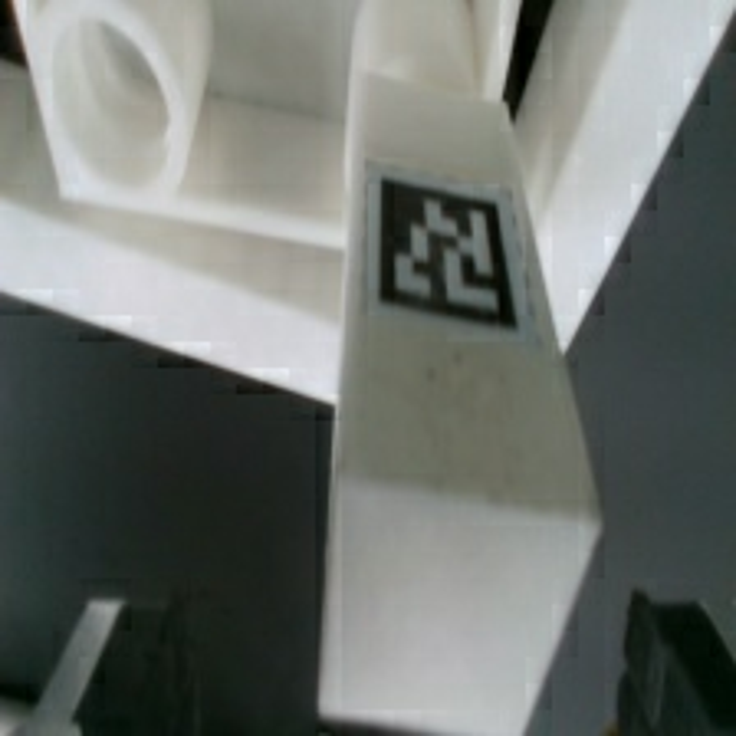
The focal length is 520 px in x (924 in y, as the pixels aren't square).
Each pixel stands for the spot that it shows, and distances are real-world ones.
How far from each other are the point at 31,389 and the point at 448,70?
182 millimetres

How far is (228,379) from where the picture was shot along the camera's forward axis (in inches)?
7.83

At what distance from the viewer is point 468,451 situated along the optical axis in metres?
0.06

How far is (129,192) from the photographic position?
0.412 feet

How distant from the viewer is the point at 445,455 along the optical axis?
6.0cm

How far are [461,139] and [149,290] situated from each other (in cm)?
8.9

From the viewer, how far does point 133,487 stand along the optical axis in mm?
233

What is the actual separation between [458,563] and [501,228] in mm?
35

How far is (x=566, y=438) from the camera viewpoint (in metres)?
0.06

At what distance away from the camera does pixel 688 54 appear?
10.6 centimetres

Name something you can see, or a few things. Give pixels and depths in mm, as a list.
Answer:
- bar [445,363]: 68 mm

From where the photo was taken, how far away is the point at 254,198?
129 mm

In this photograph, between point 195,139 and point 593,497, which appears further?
point 195,139

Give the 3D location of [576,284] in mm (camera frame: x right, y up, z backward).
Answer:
(53, 11, -135)

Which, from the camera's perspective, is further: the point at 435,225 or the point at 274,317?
the point at 274,317

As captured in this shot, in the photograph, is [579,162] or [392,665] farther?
[579,162]

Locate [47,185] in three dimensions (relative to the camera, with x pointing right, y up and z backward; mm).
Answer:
(-83, 25, -133)

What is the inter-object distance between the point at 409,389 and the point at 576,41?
0.08 metres
